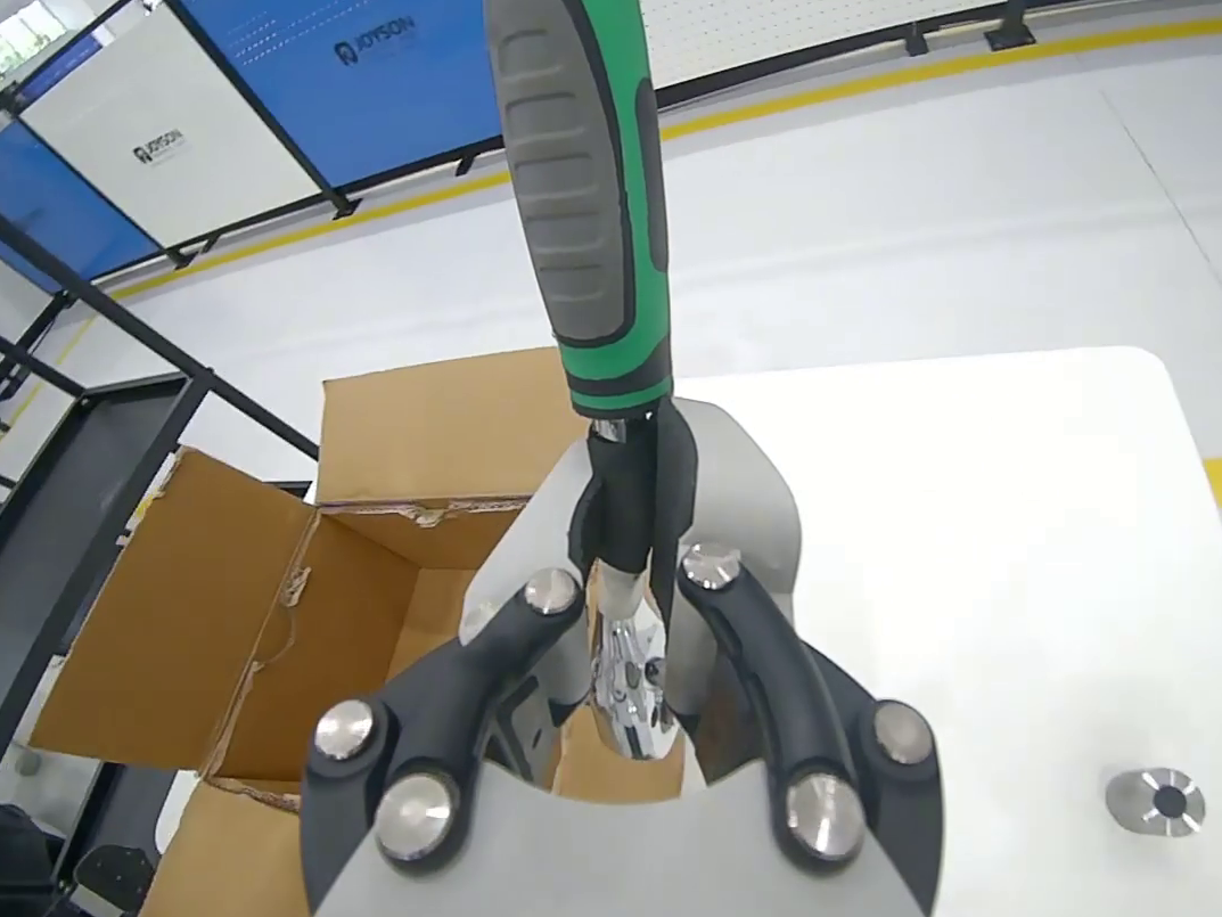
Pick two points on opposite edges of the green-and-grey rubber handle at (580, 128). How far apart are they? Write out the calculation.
True span ≈ 2.5 cm
Opposite edges: (505, 141), (656, 116)
Span in pixels = √((656 − 505)² + (141 − 116)²) = 153 px
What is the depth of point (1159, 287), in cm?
116.2
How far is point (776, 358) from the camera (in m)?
1.423
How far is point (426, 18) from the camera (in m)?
2.025
